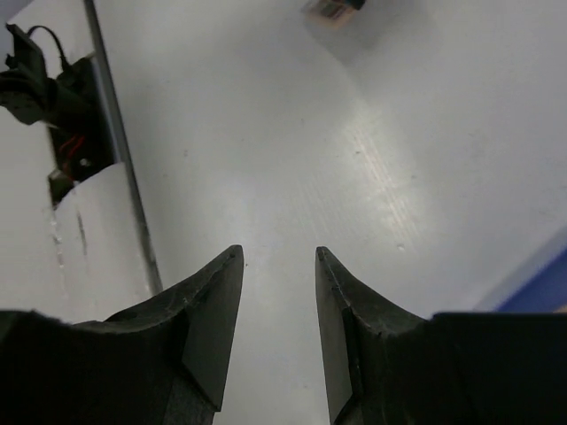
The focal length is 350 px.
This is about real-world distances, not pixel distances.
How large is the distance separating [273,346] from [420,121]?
0.279 meters

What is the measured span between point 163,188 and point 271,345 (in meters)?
0.243

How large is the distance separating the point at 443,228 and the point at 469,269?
43 mm

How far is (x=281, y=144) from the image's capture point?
15.96 inches

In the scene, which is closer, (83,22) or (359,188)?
(359,188)

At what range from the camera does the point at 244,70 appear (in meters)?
0.445

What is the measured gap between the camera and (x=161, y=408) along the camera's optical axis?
0.220ft

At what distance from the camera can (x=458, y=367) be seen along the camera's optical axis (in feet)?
0.102

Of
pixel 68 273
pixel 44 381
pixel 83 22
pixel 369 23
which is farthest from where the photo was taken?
pixel 83 22

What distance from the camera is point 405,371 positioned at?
0.042 meters

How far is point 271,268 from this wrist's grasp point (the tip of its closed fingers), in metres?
0.237

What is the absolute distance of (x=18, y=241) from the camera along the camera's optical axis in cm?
53.4

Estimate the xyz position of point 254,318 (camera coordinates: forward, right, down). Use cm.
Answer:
(37.7, -4.0, 11.8)

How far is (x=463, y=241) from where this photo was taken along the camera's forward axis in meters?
0.320

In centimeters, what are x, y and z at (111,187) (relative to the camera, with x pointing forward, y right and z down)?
(48.1, -25.0, -3.2)

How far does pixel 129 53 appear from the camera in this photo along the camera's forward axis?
52.8 cm

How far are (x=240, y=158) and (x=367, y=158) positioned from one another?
15.2cm

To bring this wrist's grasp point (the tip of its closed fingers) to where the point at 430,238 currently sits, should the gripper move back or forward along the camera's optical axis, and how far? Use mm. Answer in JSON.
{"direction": "forward", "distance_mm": 182}

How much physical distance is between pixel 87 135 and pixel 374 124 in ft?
1.361

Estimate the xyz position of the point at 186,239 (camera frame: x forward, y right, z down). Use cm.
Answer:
(42.8, -12.9, 3.6)

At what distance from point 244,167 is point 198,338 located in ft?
1.135

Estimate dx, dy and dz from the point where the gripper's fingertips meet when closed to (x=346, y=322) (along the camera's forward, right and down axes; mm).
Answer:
(-77, 17, 4)

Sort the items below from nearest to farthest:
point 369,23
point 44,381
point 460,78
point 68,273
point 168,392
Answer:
point 44,381 < point 168,392 < point 460,78 < point 369,23 < point 68,273

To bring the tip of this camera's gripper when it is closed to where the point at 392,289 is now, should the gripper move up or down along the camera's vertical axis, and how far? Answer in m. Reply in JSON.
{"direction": "down", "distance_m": 0.057}

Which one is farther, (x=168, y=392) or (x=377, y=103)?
(x=377, y=103)

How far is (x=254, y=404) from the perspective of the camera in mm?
360

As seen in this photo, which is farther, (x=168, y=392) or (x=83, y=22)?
(x=83, y=22)
